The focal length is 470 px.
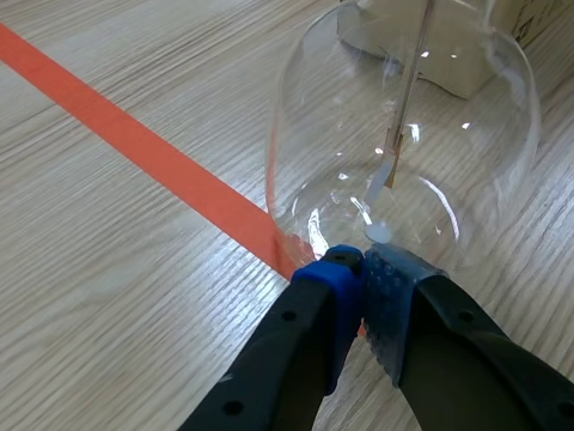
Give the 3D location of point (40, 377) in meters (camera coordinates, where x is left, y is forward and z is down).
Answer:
(0.087, 0.169, 0.057)

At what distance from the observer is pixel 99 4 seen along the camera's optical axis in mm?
322

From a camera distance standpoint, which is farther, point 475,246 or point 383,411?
point 475,246

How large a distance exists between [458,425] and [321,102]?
0.100 m

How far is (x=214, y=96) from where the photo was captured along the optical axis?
263mm

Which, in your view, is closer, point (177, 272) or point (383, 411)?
point (383, 411)

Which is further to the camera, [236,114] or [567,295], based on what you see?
[236,114]

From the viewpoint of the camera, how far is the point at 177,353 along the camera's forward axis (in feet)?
0.568

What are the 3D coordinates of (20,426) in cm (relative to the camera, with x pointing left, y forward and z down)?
(8.8, 15.9, 7.1)

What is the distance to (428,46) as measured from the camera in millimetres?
125

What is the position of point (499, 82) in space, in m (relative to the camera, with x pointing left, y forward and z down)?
(-0.063, 0.137, -0.040)

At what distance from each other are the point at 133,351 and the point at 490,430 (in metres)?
0.136

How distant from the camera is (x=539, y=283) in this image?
0.188 metres

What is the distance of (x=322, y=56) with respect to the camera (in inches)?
5.61

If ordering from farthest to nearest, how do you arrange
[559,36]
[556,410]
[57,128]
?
[559,36] → [57,128] → [556,410]

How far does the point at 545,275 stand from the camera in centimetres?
19.0

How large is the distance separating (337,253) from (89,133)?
0.174 meters

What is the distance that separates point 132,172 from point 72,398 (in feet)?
0.345

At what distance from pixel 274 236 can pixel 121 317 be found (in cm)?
6.9

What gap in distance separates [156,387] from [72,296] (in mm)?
53

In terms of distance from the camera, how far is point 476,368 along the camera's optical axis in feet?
0.254

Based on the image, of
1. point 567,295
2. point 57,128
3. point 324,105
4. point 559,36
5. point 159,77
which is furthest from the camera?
point 559,36

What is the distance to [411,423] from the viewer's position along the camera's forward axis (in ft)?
0.509
